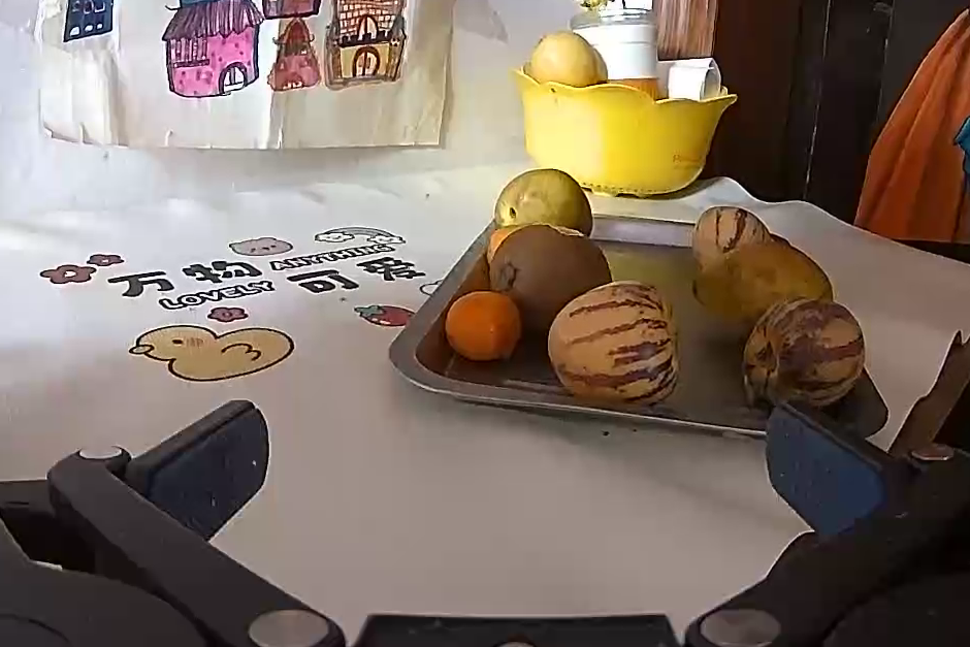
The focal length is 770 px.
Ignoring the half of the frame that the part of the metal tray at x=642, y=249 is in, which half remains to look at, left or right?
Left
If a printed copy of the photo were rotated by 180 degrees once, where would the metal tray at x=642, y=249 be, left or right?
Left
